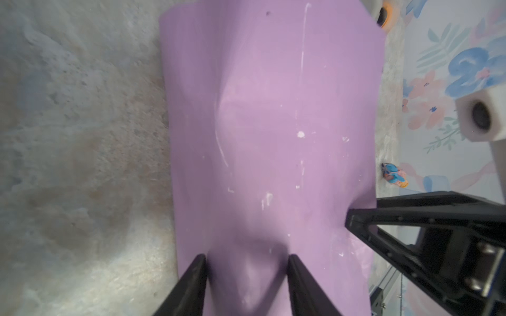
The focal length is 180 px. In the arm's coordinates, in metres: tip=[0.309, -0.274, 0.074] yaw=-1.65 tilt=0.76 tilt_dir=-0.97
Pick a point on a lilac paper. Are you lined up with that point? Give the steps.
Lilac paper: pixel (273, 68)
Where the gripper would land if lowered vertically: (247, 264)
Error right in the image ≈ -0.003 m
Error up in the image ≈ 0.088 m
Image right, in the arm's axes = (cos(yaw), sin(yaw)) = (cos(-1.65), sin(-1.65)) = (-0.079, -0.997)
Image up, in the arm's axes = (-sin(yaw), cos(yaw)) = (0.997, -0.079)
Move = error right · image right + error up · image up = -0.003 · (-0.079, -0.997) + 0.088 · (0.997, -0.079) = (0.088, -0.004) m
Target = tip + move = (0.309, -0.274) + (0.088, -0.004) = (0.397, -0.278) m
Distance to move = √(0.088² + (-0.004)²) = 0.088 m
Lined up (within 0.02 m)? 0.088 ≥ 0.02, so no
